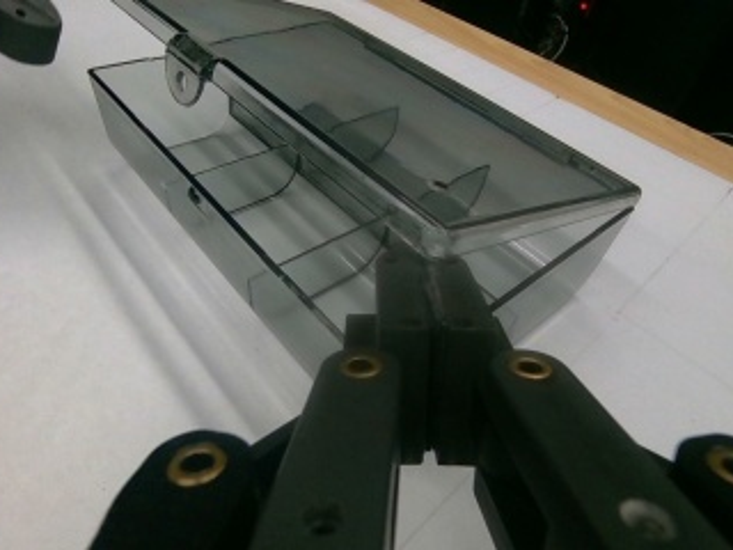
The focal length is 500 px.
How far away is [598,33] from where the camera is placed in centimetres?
171.9

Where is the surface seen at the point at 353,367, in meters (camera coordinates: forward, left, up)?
(0.073, 0.002, -0.013)

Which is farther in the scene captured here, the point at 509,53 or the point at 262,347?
the point at 509,53

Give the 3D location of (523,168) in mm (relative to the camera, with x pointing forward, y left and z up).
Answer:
(192, -61, 41)

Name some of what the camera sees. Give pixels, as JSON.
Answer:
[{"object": "lid", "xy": [397, 127]}]

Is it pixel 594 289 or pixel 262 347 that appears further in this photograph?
pixel 594 289

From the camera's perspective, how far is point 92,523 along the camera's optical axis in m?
0.13

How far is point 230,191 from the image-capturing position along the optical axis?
22.3cm

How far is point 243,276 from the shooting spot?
161 mm

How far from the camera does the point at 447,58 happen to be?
359 mm

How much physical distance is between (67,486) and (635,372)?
187 mm

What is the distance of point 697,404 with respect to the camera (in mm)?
174

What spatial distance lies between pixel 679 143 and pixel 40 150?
0.40 meters

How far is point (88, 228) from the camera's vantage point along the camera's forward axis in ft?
0.66

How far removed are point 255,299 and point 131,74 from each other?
0.12m

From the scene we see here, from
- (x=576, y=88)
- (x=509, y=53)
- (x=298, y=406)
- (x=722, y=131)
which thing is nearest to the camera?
(x=298, y=406)

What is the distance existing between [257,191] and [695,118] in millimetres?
1572

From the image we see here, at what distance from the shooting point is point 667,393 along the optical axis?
0.578ft
